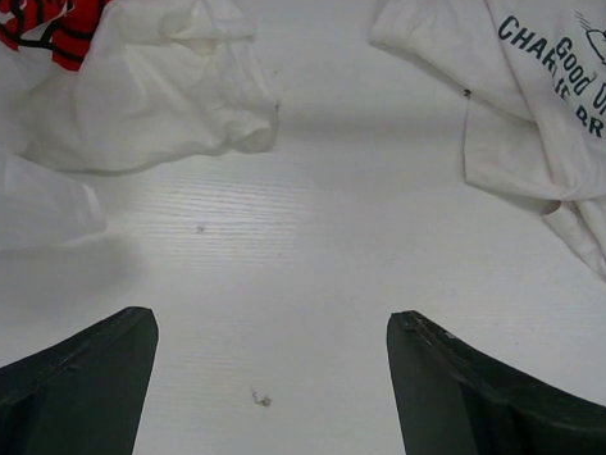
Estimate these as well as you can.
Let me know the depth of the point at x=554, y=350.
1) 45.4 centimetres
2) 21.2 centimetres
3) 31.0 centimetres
1
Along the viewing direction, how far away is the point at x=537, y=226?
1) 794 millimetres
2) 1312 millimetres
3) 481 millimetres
3
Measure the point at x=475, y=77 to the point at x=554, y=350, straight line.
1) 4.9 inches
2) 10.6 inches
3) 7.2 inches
2
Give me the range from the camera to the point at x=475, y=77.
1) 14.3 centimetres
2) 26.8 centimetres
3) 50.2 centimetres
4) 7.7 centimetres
3
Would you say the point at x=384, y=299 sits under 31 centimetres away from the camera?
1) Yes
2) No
2
